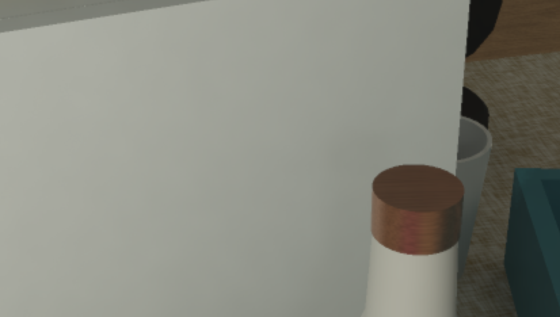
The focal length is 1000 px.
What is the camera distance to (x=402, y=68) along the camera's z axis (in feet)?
1.43

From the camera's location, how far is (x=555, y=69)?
0.94 meters

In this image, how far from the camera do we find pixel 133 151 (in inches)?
16.17

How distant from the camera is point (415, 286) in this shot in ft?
1.11

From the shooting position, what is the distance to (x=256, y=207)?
44.6 cm

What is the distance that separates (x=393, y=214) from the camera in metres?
0.33

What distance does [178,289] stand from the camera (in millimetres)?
453
